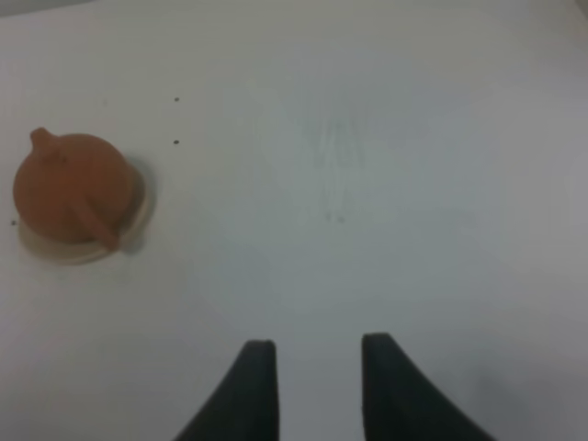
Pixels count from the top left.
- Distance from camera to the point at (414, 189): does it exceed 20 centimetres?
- yep
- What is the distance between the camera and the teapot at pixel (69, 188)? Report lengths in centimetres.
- Depth: 43.9 centimetres.
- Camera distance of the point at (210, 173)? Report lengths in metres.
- Looks like 0.501 metres.
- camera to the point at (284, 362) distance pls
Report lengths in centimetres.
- About 39.1 centimetres from the camera.
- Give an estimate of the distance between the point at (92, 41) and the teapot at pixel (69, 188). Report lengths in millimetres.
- That's roughly 261 millimetres.
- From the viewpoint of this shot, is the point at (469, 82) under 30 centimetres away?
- nope
